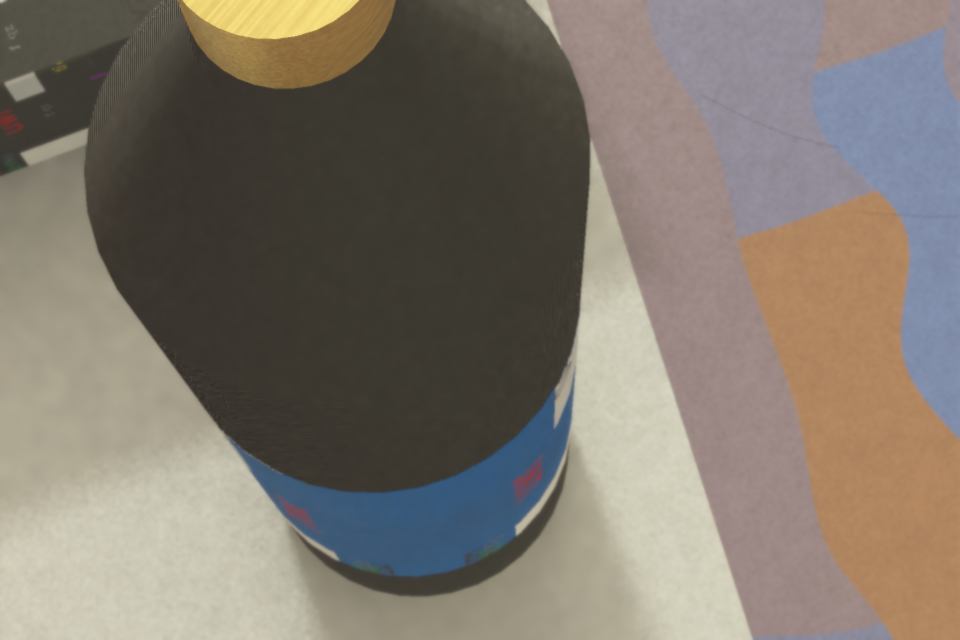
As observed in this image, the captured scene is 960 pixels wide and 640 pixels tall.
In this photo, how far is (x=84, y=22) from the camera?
0.52m

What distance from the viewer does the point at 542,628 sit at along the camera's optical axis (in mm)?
522

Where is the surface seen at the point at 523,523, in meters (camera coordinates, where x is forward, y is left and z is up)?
(0.482, -0.012, -0.054)

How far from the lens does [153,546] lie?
0.53m

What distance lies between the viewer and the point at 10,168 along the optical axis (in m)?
0.56

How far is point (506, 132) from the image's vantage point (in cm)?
28.8

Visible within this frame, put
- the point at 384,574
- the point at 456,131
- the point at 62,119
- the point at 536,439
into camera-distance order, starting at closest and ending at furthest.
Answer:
1. the point at 456,131
2. the point at 536,439
3. the point at 384,574
4. the point at 62,119

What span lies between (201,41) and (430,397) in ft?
0.29

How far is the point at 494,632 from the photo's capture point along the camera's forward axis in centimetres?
52.2

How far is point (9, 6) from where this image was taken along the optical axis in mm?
522

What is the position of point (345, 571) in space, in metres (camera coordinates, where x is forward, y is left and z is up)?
(0.508, 0.038, -0.070)

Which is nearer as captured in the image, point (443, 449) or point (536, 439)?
point (443, 449)

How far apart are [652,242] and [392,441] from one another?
235mm

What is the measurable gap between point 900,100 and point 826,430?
10.9 cm

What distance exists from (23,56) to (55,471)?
0.12 meters

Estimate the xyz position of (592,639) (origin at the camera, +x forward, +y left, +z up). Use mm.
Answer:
(520, -32, -91)

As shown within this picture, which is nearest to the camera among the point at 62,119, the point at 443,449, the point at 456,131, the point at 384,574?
the point at 456,131

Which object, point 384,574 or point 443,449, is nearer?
point 443,449

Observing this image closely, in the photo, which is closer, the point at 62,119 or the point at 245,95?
the point at 245,95

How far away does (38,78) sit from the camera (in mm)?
519

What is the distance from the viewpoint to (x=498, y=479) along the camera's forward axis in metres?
0.41

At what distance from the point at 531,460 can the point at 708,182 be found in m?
0.17

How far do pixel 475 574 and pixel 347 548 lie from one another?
2.46 inches
